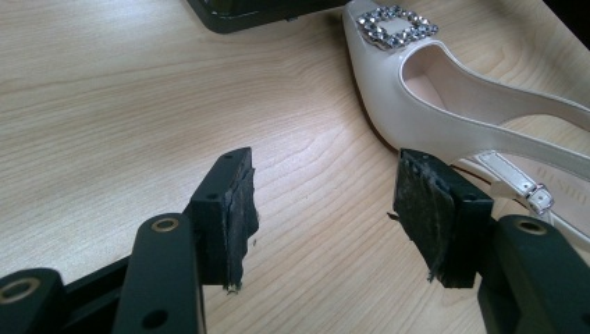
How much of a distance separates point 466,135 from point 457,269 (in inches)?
4.69

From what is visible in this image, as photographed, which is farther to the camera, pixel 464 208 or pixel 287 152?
pixel 287 152

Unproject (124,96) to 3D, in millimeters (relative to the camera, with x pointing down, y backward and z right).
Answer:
(-39, -166, -95)

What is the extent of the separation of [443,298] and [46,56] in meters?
0.27

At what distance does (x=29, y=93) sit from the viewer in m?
0.15

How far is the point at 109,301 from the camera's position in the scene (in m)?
0.06

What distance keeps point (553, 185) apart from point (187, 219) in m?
0.20

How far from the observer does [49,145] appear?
14.4 centimetres

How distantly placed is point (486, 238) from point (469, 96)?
0.18 meters

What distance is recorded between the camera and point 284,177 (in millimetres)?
181

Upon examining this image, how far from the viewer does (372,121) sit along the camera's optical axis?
8.83 inches

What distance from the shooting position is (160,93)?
17.5 cm

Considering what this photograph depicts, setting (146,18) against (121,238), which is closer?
(121,238)

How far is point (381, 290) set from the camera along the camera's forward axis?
17.4 centimetres

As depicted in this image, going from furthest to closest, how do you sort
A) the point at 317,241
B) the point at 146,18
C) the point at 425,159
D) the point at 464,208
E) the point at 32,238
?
the point at 146,18 > the point at 317,241 > the point at 32,238 > the point at 425,159 > the point at 464,208

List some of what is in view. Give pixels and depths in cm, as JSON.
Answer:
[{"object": "shoe", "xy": [419, 105], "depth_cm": 18.9}]

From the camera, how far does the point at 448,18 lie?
33.0 centimetres

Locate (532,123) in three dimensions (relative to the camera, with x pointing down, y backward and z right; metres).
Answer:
(-0.044, -0.302, 0.239)
